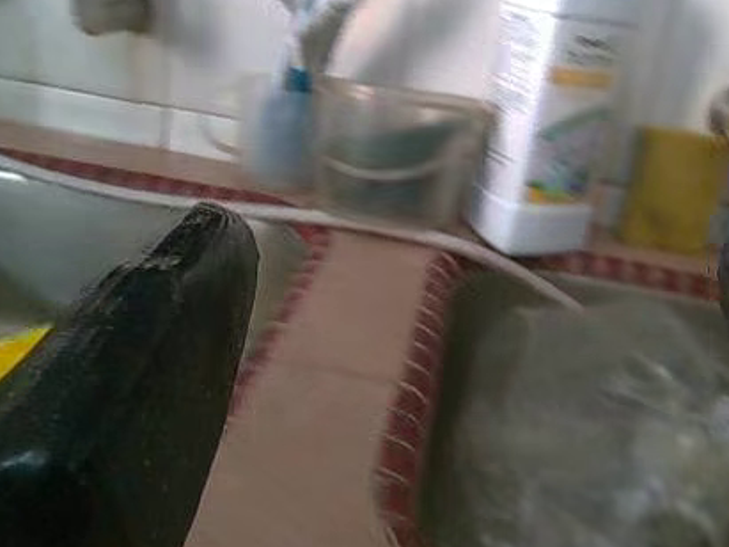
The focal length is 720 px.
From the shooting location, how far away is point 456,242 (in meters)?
0.486

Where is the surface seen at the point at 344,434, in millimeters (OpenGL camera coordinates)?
(-7, -65, -303)

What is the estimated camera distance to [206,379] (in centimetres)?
8.4

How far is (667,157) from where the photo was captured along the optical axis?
1.696 ft

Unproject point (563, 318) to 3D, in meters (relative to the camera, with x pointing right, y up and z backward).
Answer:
(0.134, -0.030, -0.474)

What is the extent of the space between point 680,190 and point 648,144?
1.76 inches

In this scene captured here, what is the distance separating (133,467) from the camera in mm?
67

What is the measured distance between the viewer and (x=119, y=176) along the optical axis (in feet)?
1.810

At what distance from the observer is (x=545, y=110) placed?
451mm

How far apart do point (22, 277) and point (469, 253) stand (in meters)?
0.352

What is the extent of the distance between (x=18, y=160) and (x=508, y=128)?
36.8cm

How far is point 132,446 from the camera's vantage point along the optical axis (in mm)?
67

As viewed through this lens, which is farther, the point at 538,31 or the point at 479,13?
the point at 479,13

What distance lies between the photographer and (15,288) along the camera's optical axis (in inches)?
23.03

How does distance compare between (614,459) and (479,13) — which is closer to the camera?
(614,459)

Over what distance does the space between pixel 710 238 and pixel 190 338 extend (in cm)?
54.7

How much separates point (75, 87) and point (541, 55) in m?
0.398

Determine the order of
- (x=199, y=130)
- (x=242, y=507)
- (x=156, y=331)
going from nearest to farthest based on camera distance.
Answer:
(x=156, y=331) < (x=242, y=507) < (x=199, y=130)

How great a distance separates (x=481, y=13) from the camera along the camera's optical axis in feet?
1.740

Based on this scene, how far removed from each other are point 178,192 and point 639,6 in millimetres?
351

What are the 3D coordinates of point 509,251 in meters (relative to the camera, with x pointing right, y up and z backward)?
(0.102, 0.016, -0.492)

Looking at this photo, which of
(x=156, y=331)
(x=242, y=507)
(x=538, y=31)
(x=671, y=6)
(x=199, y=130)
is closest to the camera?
(x=156, y=331)
